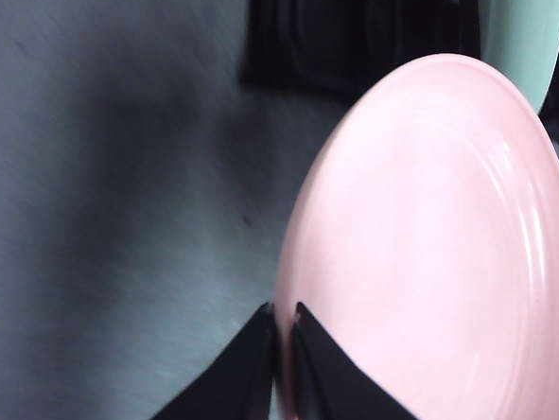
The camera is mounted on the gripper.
depth check: the surface at 2,8 beyond the pink plate at 436,261? (Y/N)
=> Y
Depth difference? the surface at 225,238 vs. the surface at 39,330. Round it. Don't use digits.
=> five centimetres
Need depth of the surface at 141,169 from the camera. Round it. Don't use digits.
=> twenty-nine centimetres
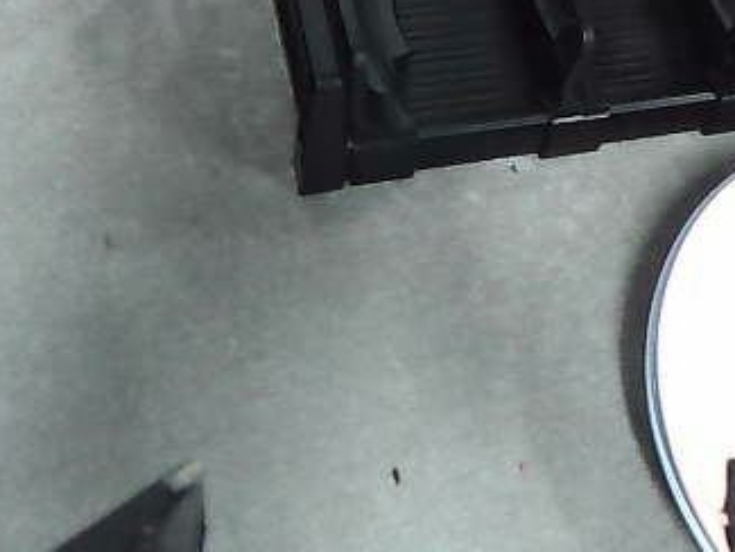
Depth difference? the rack at 632,7 vs. the surface at 372,537. Round it. Don't use digits.
=> seven centimetres
Need depth of the surface at 609,322 from the camera. Round it. Don't use digits.
=> thirty-seven centimetres
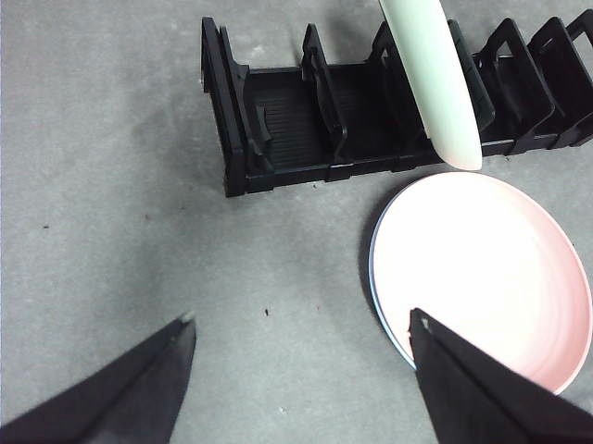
Need depth of the grey matte tabletop at 111,185 from the camera. Round it. Don't use digits.
=> thirty-four centimetres
